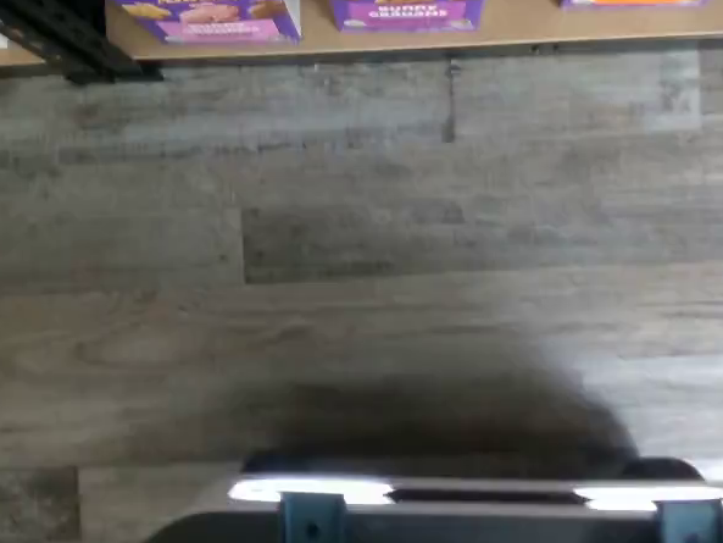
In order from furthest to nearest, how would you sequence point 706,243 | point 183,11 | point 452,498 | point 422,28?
point 706,243, point 422,28, point 183,11, point 452,498

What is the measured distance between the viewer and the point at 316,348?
814mm

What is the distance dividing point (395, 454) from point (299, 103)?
40.2cm

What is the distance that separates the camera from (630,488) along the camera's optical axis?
0.527 metres

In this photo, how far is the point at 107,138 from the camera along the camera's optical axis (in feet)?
2.742

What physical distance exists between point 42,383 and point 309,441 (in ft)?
1.009

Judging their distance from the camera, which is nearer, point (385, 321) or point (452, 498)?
point (452, 498)

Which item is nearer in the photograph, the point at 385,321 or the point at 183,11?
the point at 183,11

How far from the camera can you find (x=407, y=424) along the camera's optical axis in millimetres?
805

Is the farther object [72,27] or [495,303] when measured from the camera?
[495,303]

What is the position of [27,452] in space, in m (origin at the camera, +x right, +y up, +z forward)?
(-0.376, -0.203, 0.834)

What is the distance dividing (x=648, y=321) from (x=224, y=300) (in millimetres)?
463

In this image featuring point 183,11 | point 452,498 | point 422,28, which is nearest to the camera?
point 452,498

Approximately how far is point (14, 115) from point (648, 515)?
0.762 metres

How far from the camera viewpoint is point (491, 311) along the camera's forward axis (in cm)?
80.1

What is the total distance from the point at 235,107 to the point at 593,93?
391 mm

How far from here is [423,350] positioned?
80.5 cm

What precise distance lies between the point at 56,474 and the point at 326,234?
1.328 ft

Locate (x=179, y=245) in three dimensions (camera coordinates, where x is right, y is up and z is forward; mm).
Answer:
(-203, 28, 827)

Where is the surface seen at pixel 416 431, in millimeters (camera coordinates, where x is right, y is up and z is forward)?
(60, -176, 804)

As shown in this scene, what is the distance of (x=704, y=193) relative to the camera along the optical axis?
0.790 metres

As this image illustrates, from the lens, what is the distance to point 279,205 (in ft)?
2.688

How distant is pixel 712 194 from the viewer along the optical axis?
0.790 meters
